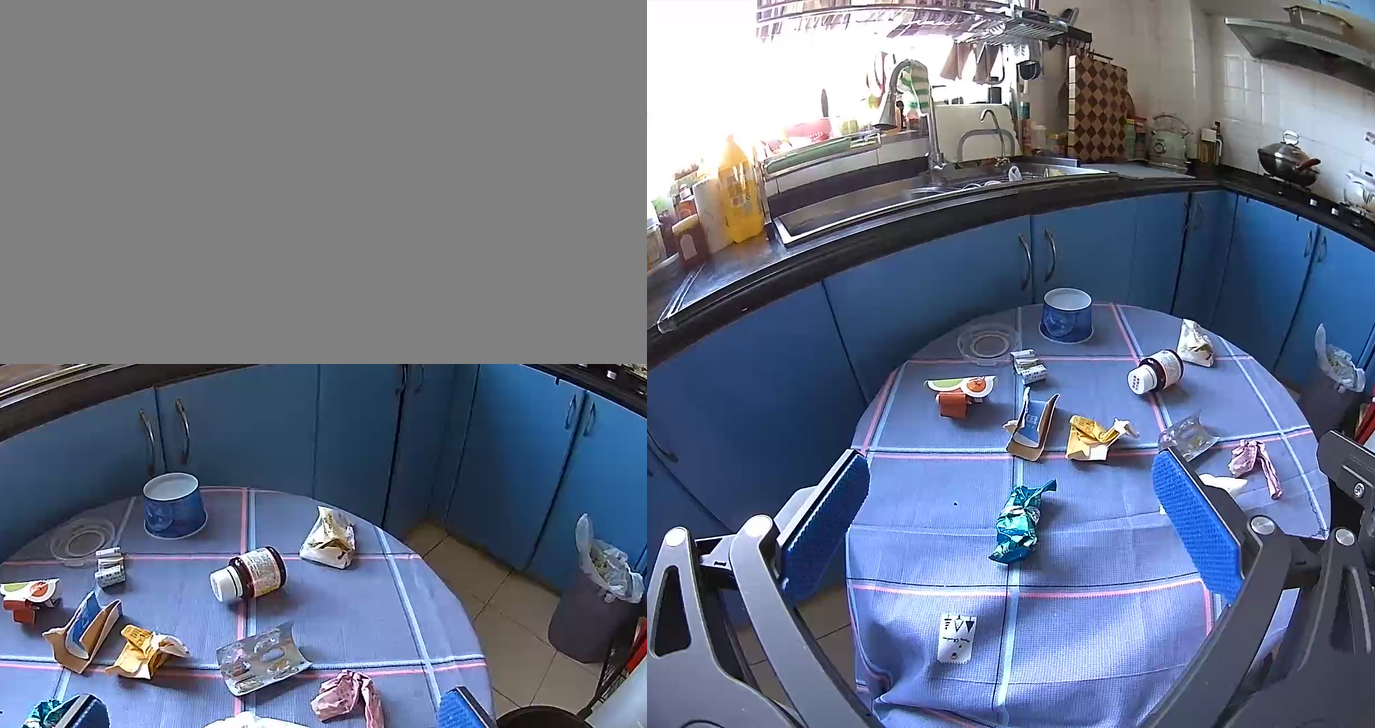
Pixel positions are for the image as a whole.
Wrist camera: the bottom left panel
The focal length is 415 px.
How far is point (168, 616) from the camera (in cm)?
40.6
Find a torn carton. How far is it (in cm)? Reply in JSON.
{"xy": [85, 632], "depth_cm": 35.2}
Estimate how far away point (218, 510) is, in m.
0.547
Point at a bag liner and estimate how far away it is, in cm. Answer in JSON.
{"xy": [616, 574], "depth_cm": 89.9}
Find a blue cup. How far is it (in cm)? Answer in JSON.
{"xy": [173, 505], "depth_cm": 47.8}
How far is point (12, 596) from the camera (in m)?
0.371
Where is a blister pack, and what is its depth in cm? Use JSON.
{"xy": [264, 660], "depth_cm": 36.0}
